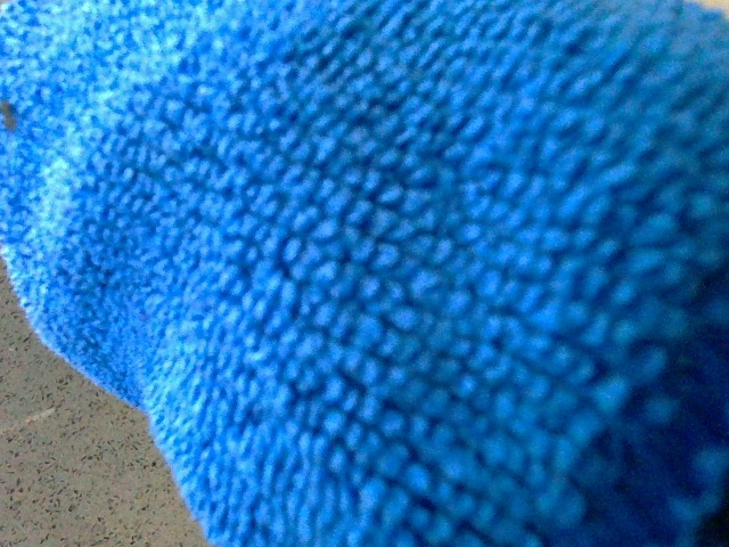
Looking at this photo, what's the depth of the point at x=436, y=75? 6.5 centimeters, roughly.
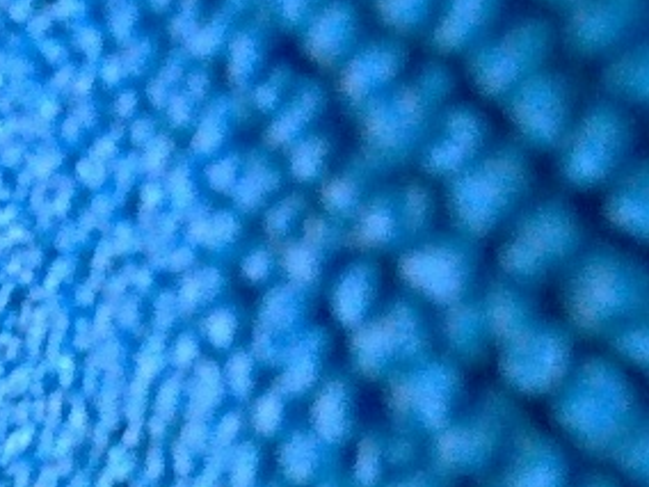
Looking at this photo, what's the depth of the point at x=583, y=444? 4.1 centimeters, roughly.
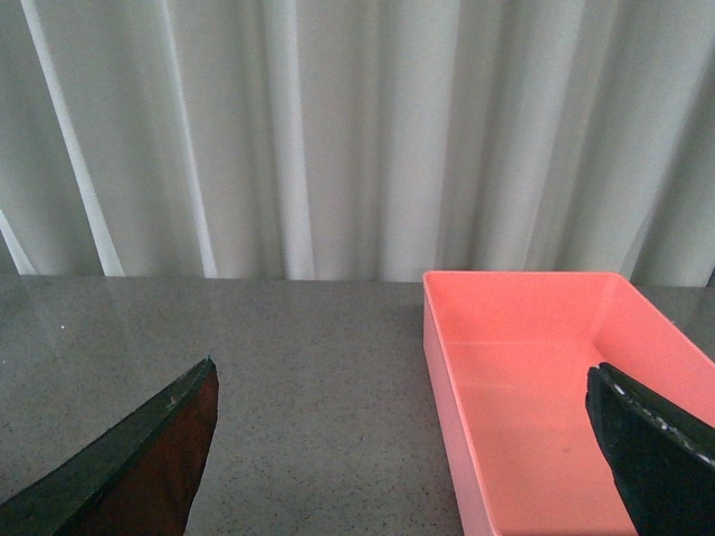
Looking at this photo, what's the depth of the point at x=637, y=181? 62.3 centimeters, roughly.
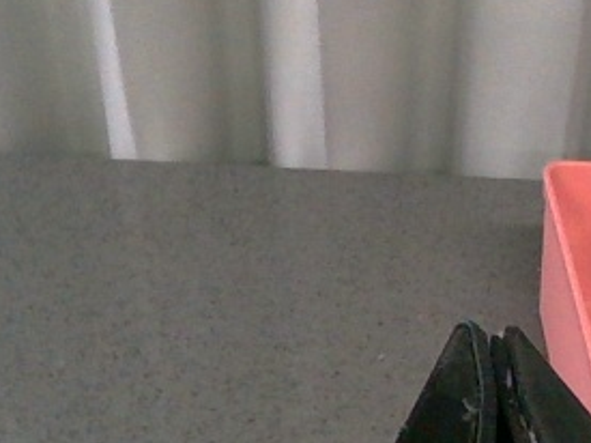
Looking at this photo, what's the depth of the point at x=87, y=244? 64.6 centimeters, roughly.
